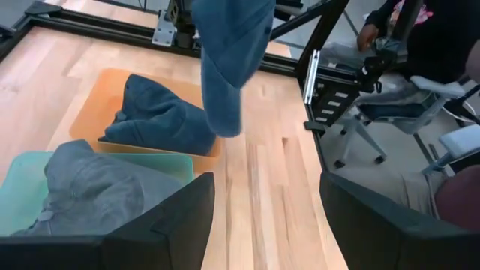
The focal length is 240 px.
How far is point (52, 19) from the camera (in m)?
0.613
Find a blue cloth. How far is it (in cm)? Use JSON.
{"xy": [159, 122], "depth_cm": 42.0}
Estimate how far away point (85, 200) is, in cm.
32.4
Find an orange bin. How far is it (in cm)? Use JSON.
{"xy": [95, 116], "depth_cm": 47.5}
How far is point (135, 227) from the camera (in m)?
0.061
